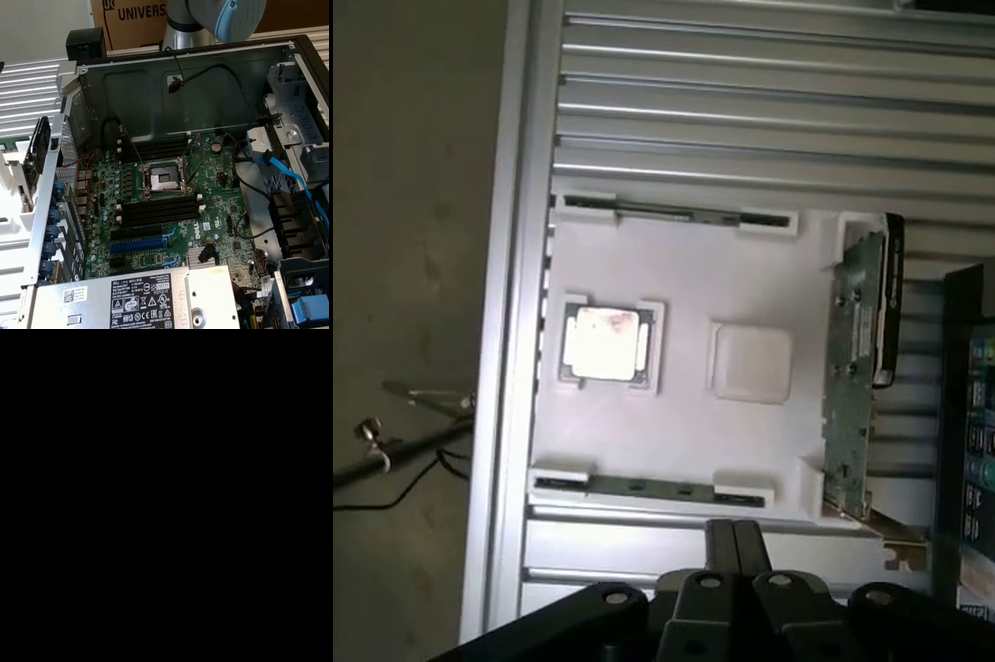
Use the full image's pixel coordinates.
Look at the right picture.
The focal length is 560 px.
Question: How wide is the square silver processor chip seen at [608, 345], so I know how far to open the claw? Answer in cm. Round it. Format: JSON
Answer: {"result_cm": 5}

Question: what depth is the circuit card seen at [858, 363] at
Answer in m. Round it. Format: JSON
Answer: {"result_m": 0.29}

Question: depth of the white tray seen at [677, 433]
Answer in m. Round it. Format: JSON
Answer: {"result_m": 0.35}

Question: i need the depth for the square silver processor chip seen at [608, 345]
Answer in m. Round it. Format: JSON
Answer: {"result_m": 0.34}

